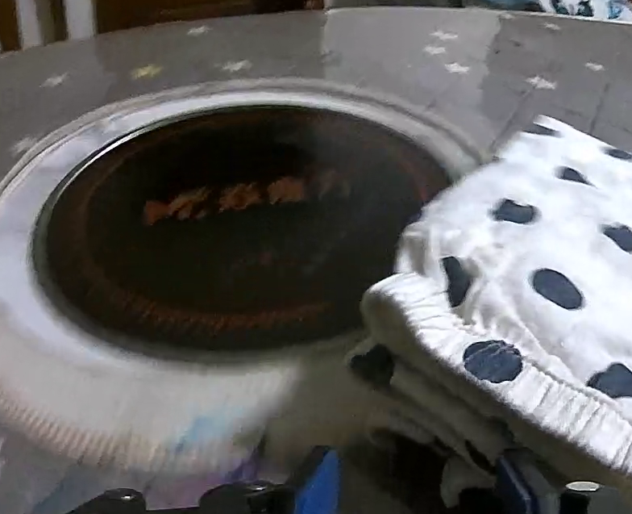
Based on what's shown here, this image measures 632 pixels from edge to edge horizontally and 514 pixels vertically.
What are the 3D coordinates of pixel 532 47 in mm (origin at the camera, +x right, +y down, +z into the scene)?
(202, -208, 530)

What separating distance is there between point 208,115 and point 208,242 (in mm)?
141

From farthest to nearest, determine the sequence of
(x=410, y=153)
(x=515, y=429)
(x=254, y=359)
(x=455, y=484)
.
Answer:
(x=410, y=153) > (x=254, y=359) > (x=455, y=484) > (x=515, y=429)

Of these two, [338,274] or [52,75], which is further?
[52,75]

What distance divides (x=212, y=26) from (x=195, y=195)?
0.981ft

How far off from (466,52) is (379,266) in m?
0.312

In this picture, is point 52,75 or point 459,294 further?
point 52,75

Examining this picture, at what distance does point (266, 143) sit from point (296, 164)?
3.1 cm

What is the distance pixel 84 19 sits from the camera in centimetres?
205.9

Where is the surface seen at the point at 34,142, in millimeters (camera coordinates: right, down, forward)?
(-194, -80, 372)

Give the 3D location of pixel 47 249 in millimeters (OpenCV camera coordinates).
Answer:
(-138, -6, 284)

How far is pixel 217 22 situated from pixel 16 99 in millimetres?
214

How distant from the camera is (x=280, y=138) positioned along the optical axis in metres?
0.367

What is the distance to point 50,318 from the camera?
24.7 cm

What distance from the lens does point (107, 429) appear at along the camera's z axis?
0.655ft

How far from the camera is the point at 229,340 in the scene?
9.21 inches

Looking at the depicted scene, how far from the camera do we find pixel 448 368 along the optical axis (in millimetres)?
155

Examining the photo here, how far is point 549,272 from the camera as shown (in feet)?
0.656

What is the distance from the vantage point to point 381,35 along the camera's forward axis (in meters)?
0.524

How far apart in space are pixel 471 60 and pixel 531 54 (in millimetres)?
74

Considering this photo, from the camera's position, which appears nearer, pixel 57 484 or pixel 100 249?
pixel 57 484

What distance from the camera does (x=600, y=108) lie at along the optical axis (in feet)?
1.381

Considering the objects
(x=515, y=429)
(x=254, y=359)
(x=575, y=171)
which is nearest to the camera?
(x=515, y=429)
